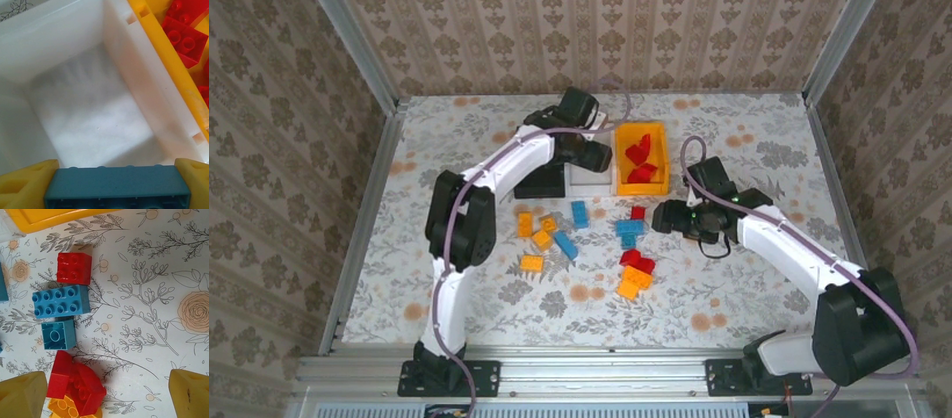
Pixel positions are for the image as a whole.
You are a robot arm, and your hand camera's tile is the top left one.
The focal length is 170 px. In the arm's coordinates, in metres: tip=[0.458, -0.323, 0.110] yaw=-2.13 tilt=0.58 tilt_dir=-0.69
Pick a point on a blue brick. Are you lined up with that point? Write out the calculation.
Blue brick: at (117, 190)
Where the gripper would land: (117, 166)
Error right in the picture ≈ -0.002 m
Error up in the picture ≈ -0.002 m
Picture right, in the arm's axes = (cos(yaw), sin(yaw)) = (cos(-2.13), sin(-2.13)) = (-0.531, -0.848)
Picture up, in the arm's axes = (-sin(yaw), cos(yaw)) = (0.848, -0.531)
Move = error right × picture right + error up × picture up = -0.002 × (-0.531, -0.848) + (-0.002) × (0.848, -0.531) = (-0.001, 0.003) m
Target = tip + move = (0.458, -0.323) + (-0.001, 0.003) = (0.457, -0.320) m
Distance to move = √((-0.001)² + 0.003²) = 0.003 m
Lined up (within 0.02 m)? 0.003 < 0.02, so yes
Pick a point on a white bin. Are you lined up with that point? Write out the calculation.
White bin: at (59, 44)
Where the gripper would land: (117, 166)
Error right in the picture ≈ -0.044 m
Error up in the picture ≈ 0.093 m
Picture right, in the arm's axes = (cos(yaw), sin(yaw)) = (cos(-2.13), sin(-2.13)) = (-0.531, -0.848)
Picture up, in the arm's axes = (-sin(yaw), cos(yaw)) = (0.848, -0.531)
Move = error right × picture right + error up × picture up = -0.044 × (-0.531, -0.848) + 0.093 × (0.848, -0.531) = (0.102, -0.012) m
Target = tip + move = (0.458, -0.323) + (0.102, -0.012) = (0.560, -0.335) m
Distance to move = √(0.102² + (-0.012)²) = 0.103 m
Lined up (within 0.02 m)? 0.103 ≥ 0.02, so no
